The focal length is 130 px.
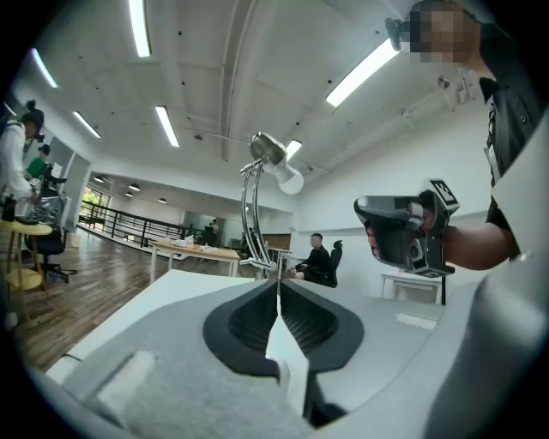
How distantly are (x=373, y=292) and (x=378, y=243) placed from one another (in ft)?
8.777

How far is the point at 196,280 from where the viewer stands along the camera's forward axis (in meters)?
0.623

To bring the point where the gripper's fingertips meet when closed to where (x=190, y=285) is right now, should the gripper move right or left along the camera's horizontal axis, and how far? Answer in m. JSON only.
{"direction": "left", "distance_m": 0.443}

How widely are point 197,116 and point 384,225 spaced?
151.98 inches

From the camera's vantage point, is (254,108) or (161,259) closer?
(254,108)

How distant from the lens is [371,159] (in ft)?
7.211

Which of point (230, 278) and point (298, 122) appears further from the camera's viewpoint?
point (298, 122)

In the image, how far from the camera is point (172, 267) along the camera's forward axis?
251.4 cm

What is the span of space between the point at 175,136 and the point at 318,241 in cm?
353.5

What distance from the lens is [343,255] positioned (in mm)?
2640

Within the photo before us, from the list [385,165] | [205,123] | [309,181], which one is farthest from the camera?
[309,181]

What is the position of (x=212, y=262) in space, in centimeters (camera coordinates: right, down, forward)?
(-208.3, 156.2, 383.4)

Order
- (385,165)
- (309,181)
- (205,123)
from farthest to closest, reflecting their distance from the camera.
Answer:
1. (309,181)
2. (205,123)
3. (385,165)

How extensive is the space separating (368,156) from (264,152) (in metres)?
3.056

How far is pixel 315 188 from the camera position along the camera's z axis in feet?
12.682

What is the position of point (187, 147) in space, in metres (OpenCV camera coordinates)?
(-2.825, -2.173, 3.370)

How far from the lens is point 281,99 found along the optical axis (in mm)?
1882

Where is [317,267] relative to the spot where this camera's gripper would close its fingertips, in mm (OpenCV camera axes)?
(675, 803, 1876)

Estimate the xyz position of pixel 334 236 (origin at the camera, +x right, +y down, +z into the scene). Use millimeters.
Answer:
(1435, 518, 2981)

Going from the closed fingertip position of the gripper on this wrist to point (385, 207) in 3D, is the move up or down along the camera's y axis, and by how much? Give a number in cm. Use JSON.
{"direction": "up", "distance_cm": 6.4}

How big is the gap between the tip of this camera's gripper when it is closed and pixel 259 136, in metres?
0.211

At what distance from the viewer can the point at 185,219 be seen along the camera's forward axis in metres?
4.781

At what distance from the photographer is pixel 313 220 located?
369.3cm

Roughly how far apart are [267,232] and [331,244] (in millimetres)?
4121

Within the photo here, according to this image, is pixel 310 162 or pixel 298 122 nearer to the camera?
pixel 298 122

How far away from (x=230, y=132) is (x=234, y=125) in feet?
0.893

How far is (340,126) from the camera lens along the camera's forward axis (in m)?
2.109
